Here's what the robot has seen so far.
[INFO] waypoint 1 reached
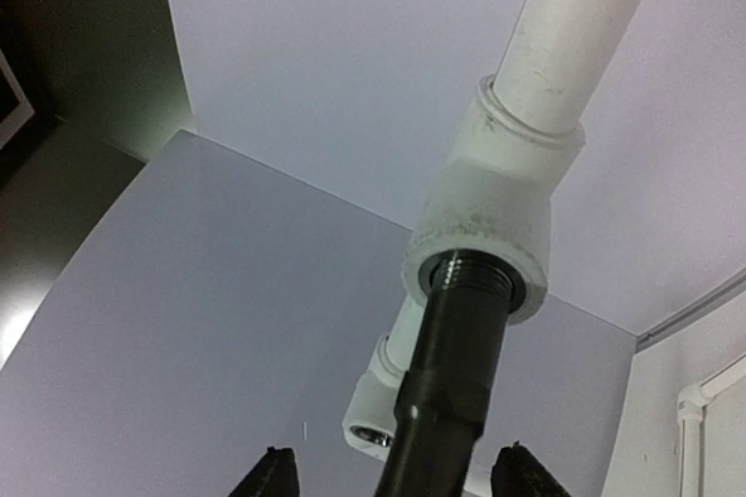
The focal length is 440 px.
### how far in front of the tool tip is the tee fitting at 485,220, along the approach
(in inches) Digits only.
1.3

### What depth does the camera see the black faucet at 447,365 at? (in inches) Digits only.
3.3

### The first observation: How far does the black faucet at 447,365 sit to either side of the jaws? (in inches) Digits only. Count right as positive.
0.3

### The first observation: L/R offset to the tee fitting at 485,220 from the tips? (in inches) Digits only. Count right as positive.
0.8

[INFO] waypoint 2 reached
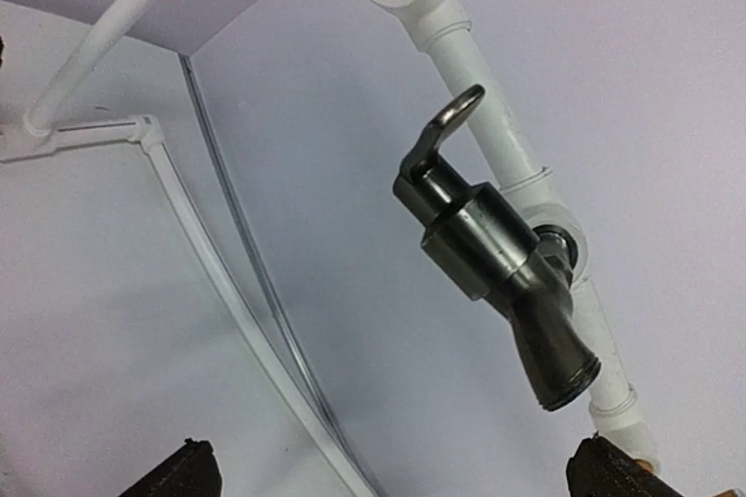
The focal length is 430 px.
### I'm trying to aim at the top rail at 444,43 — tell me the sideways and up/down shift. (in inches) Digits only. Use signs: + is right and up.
0.9, 3.6

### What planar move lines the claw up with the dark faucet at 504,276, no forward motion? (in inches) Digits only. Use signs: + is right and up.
1.2, 1.0

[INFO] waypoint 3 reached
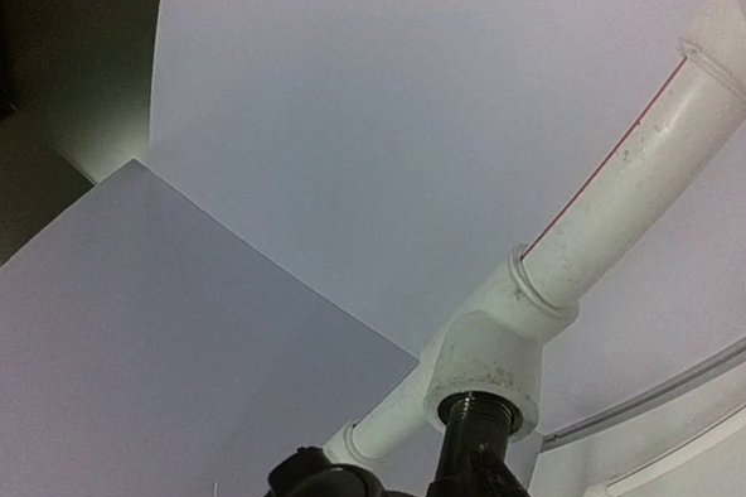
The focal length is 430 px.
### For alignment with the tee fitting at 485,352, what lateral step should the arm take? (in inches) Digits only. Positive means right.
1.0

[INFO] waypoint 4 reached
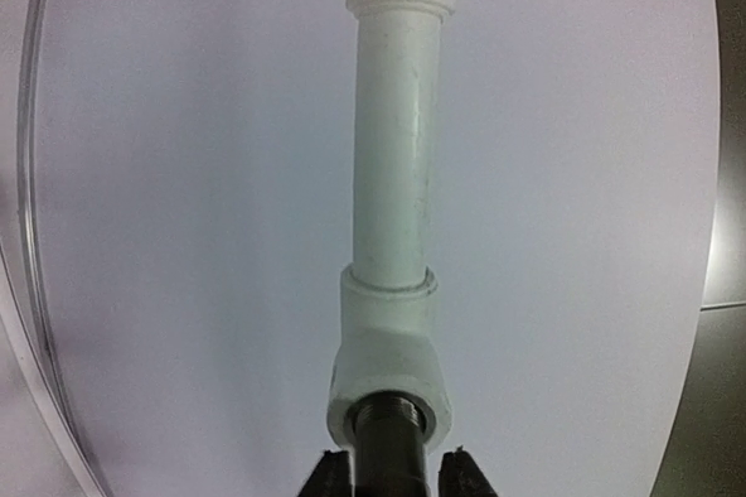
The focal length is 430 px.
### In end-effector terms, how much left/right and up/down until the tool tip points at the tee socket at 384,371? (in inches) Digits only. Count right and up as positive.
-0.2, 0.2

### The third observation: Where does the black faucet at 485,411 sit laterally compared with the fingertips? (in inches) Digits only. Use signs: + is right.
1.0

